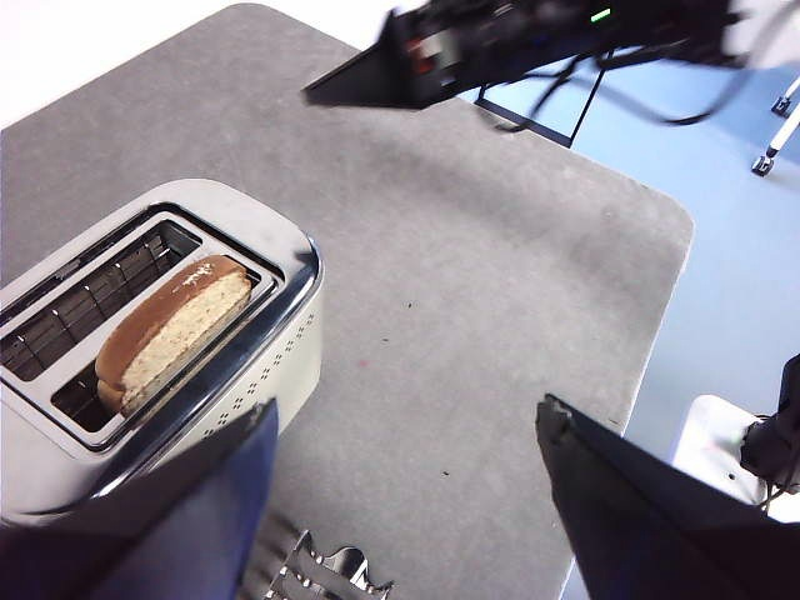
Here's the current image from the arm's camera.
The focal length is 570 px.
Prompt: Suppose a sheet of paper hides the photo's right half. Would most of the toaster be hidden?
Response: no

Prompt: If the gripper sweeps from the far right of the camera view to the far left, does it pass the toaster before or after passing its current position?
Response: after

